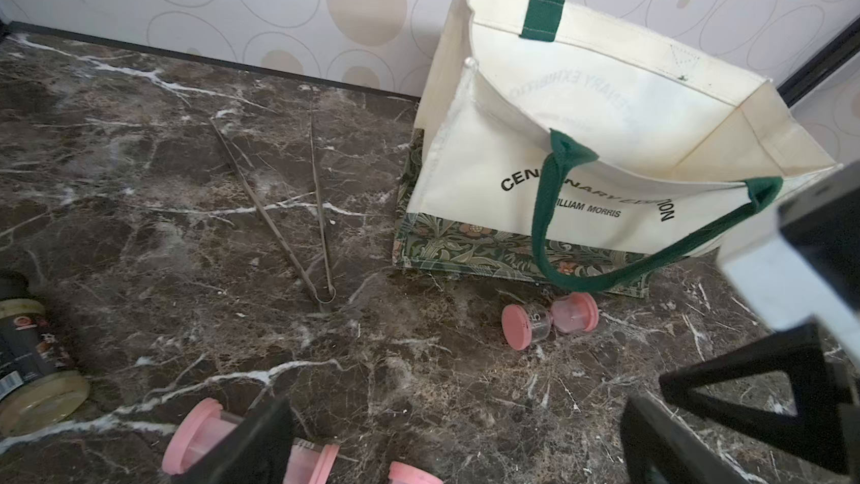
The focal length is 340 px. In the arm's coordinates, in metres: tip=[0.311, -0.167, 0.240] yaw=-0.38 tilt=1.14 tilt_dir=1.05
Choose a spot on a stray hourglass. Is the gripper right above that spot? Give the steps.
Stray hourglass: at (549, 319)
Spot straight below the gripper: (367, 472)
Error right in the image ~ 0.163 m
Error up in the image ~ 0.125 m
Image right, in the arm's axes = (cos(yaw), sin(yaw)) = (cos(-0.38), sin(-0.38)) = (0.929, -0.371)
Image up, in the arm's axes = (-sin(yaw), cos(yaw)) = (0.371, 0.929)
Move = error right * image right + error up * image up = 0.163 * (0.929, -0.371) + 0.125 * (0.371, 0.929) = (0.198, 0.056) m
New position = tip + move = (0.311, -0.167) + (0.198, 0.056) = (0.509, -0.111) m
Distance to move = sqrt(0.198**2 + 0.056**2) = 0.206 m
Lined up (within 0.02 m)? 0.206 >= 0.02, so no
